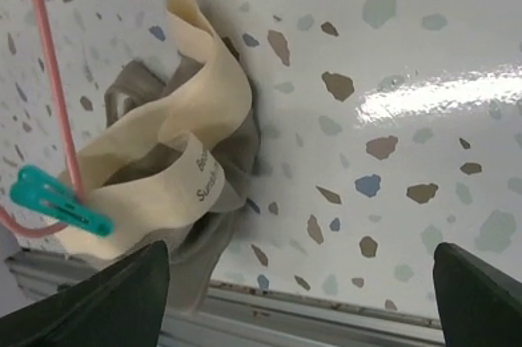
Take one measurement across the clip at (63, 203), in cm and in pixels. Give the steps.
Actual size ≈ 1.5 cm
Endpoints: (56, 220), (71, 189)
Size in the image = √((71 − 56)² + (220 − 189)²) = 34 px
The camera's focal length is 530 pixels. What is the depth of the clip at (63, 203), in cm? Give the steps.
Depth = focal length × actual size ÷ size in the image = 530 × 1.5 ÷ 34 = 23.4 cm
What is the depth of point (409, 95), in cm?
24.6
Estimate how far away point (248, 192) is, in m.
0.355
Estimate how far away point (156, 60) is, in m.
0.356
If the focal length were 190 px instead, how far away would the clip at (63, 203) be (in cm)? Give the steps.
Depth = focal length × actual size ÷ size in the image = 190 × 1.5 ÷ 34 = 8.4 cm
